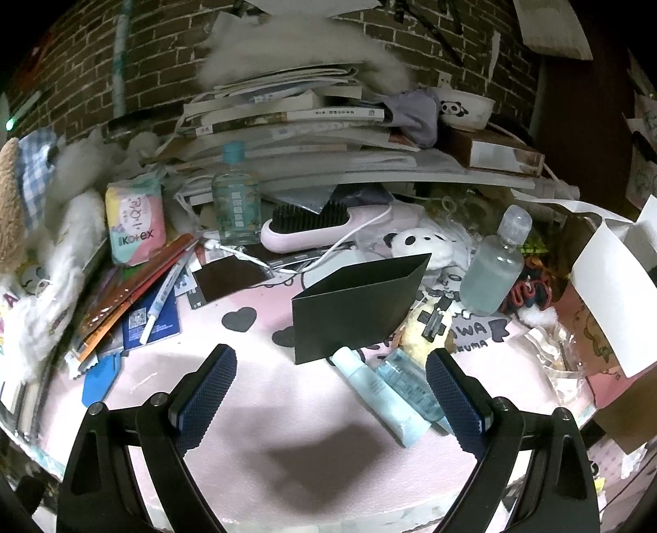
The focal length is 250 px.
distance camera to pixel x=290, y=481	0.109 m
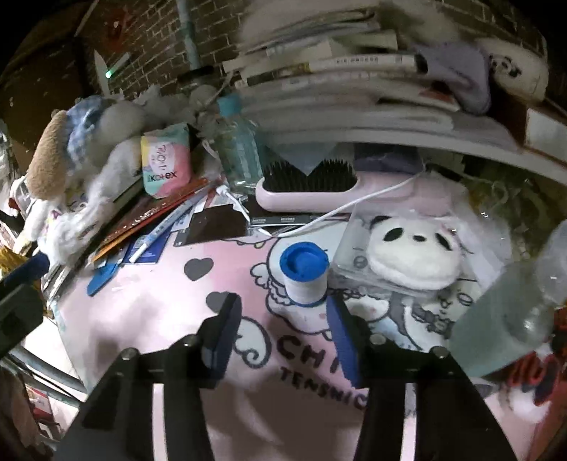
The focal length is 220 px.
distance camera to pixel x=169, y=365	0.059 m
